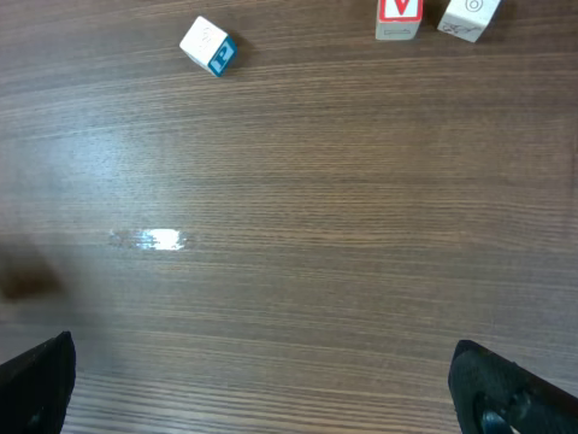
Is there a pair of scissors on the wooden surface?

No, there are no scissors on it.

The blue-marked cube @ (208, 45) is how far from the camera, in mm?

310

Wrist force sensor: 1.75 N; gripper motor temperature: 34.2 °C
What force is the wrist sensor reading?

1.75 N

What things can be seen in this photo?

Three small blocks with printed faces on a wood-grain surface, and two black gripper fingers.

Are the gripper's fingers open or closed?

The gripper's fingers are open, with a wide gap between them.

